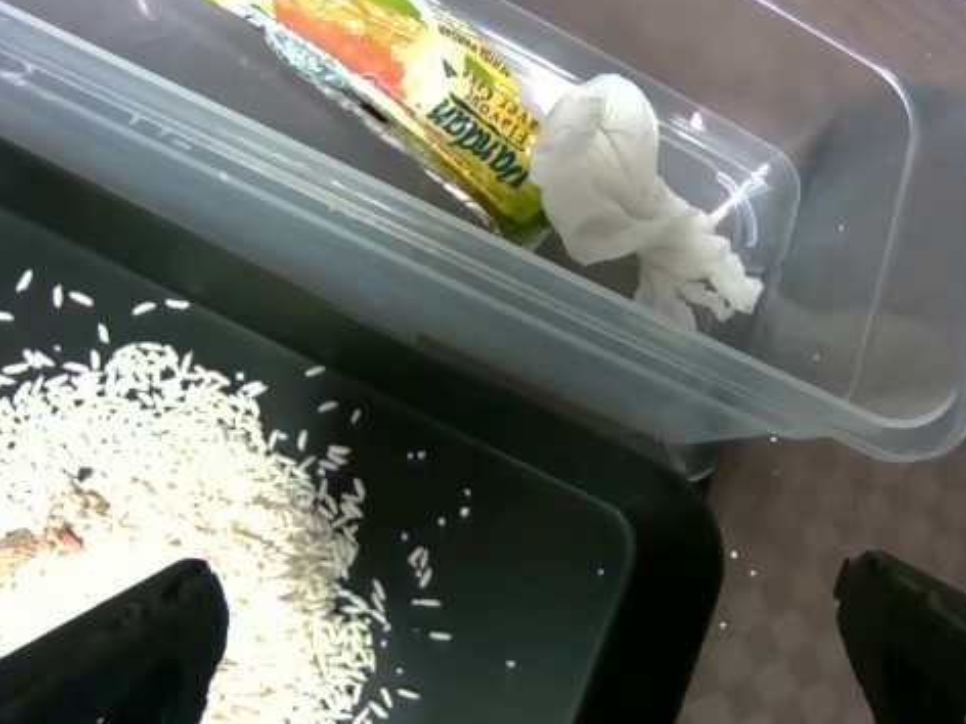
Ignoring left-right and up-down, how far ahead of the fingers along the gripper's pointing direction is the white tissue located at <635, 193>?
12.5 centimeters ahead.
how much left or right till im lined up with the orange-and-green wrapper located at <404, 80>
4.1 centimeters left or so.
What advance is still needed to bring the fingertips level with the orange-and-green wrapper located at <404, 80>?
The orange-and-green wrapper located at <404, 80>: 16.9 centimeters.
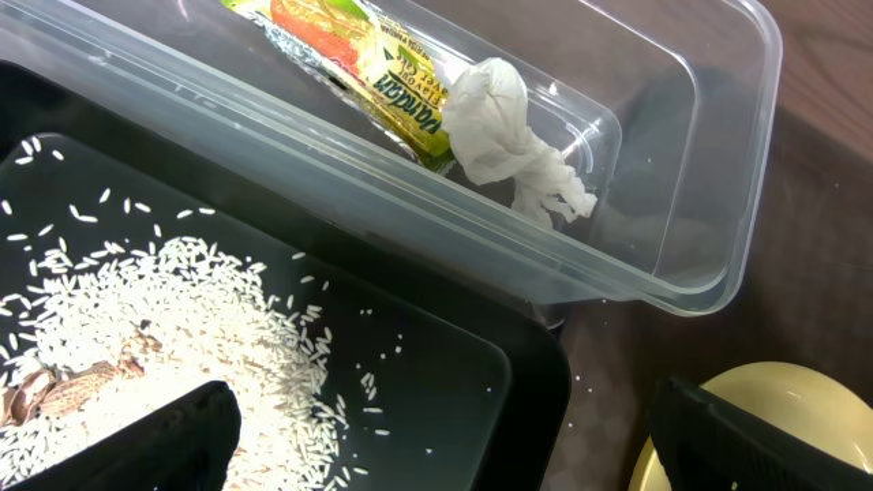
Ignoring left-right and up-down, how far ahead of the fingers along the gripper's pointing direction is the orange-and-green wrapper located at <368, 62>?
17.3 centimeters ahead.
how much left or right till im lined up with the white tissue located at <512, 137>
3.2 centimeters right or so.
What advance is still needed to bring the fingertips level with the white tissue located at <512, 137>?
The white tissue located at <512, 137>: 12.5 centimeters.
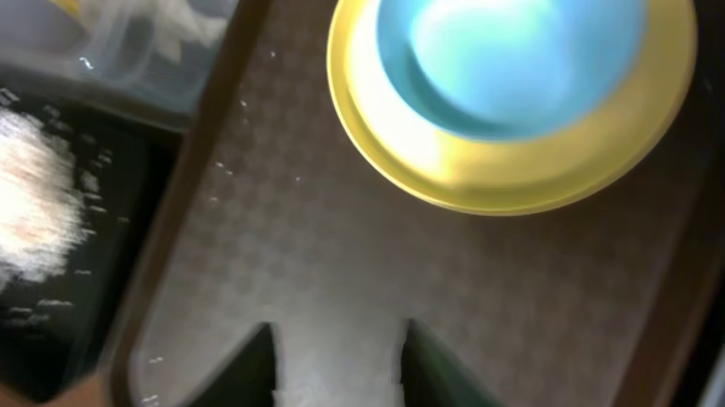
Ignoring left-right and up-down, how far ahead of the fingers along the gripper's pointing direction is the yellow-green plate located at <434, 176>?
14.5 centimeters ahead.
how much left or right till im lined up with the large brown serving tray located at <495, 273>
9.3 centimeters right or so.
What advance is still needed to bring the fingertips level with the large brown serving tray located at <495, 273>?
The large brown serving tray located at <495, 273>: 11.9 centimeters.
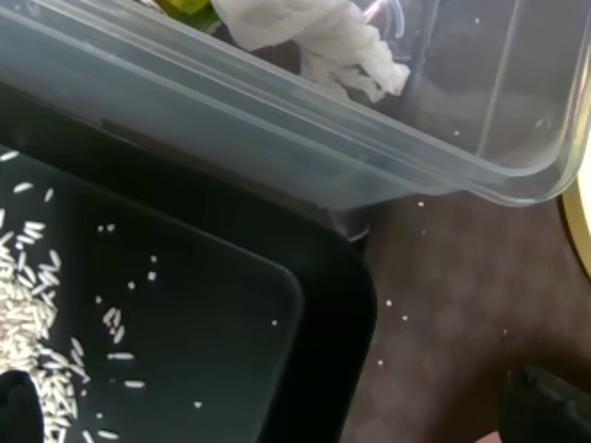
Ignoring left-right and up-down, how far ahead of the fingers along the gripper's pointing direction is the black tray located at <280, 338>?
9.7 centimeters ahead.
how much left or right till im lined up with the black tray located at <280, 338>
0.6 centimeters right or so.
